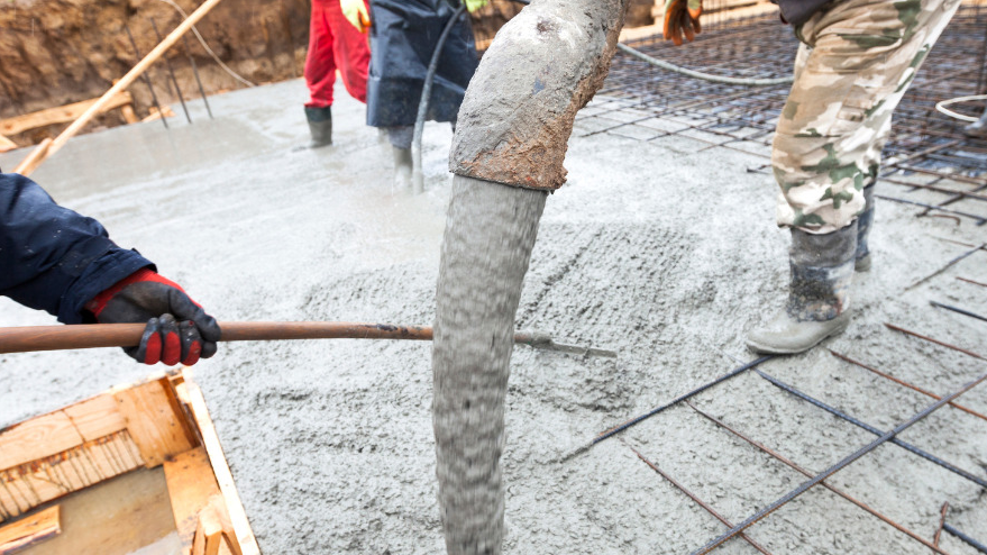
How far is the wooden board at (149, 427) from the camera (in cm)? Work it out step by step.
Endpoints: (123, 387), (160, 464)
Real span ≈ 29.1 cm
Apparent span = √((160 - 123)² + (464 - 387)²) = 85 px
Focal length ≈ 680 px
Distance from the camera = focal length · real span / apparent span = 680 · 29.1 / 85 = 232.8 cm
